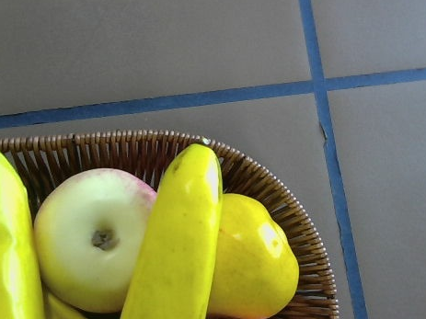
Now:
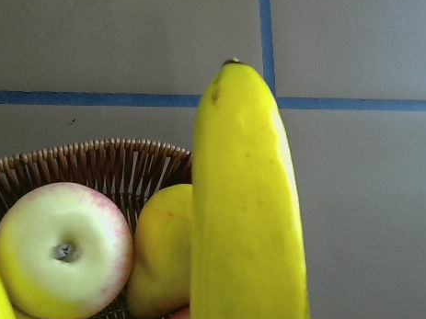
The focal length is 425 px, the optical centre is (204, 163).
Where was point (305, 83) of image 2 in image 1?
[355, 59]
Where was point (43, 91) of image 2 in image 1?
[84, 105]
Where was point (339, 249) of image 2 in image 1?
[412, 234]
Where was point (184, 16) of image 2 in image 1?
[217, 6]
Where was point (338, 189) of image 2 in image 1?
[403, 170]
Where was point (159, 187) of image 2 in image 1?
hidden
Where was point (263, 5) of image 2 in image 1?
out of view
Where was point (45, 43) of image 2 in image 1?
[80, 55]
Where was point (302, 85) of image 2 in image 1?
[351, 62]
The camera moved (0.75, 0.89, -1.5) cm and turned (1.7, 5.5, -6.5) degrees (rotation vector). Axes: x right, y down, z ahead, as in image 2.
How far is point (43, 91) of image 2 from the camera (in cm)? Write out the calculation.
Match in image 1: (84, 105)
Lens distortion: small
Without the rotation = (84, 105) rotated by (-1.7, -5.5, 6.5) degrees = (46, 100)
Parallax in y = 100 − 91 = 9 px, too small to triangulate
Estimated depth ≈ 31.4 cm
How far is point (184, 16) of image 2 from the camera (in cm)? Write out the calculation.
Match in image 1: (217, 6)
Lens distortion: small
Without the rotation = (217, 6) rotated by (-1.7, -5.5, 6.5) degrees = (193, 20)
Parallax in x = 193 − 184 = 9 px, too small to triangulate
Estimated depth ≈ 34.9 cm
